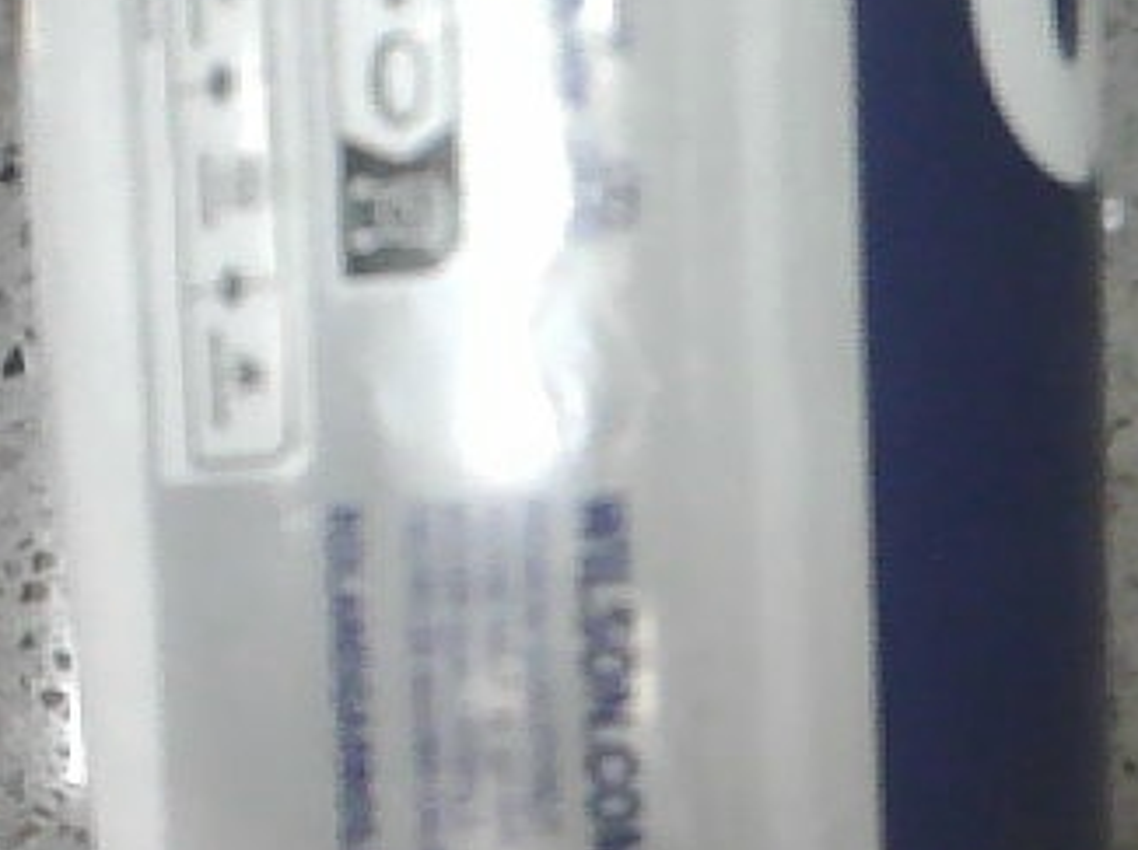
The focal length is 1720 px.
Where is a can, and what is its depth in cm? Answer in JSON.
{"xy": [569, 281], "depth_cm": 7.6}
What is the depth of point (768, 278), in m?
0.07
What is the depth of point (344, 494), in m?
0.08
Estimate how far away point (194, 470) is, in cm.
7.7
